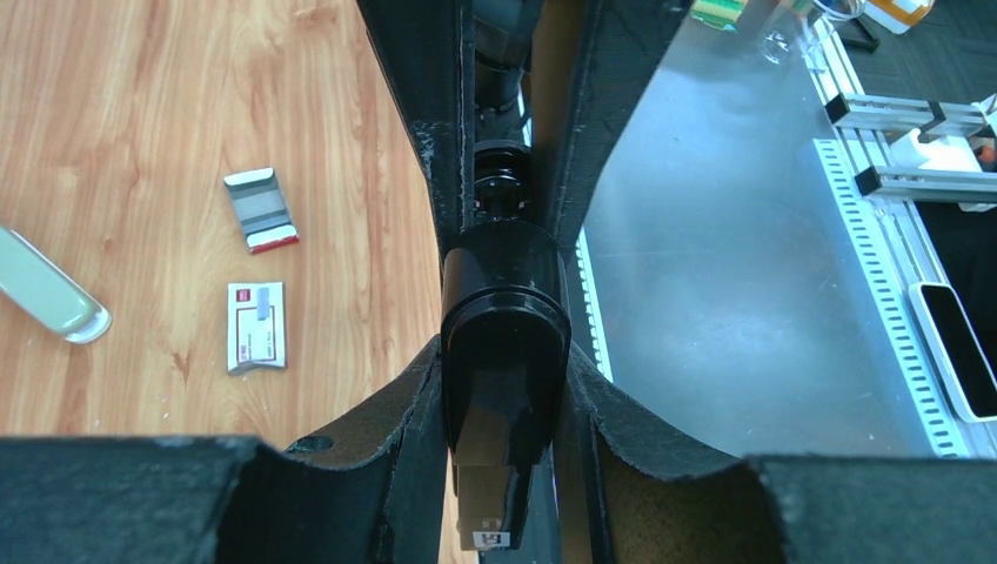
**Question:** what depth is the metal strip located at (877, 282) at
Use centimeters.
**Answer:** 57.2 centimeters

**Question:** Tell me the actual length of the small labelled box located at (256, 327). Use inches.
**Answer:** 2.5 inches

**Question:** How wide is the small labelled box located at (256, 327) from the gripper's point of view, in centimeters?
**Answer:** 3.9 centimeters

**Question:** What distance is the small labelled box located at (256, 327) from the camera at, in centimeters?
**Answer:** 37.6 centimeters

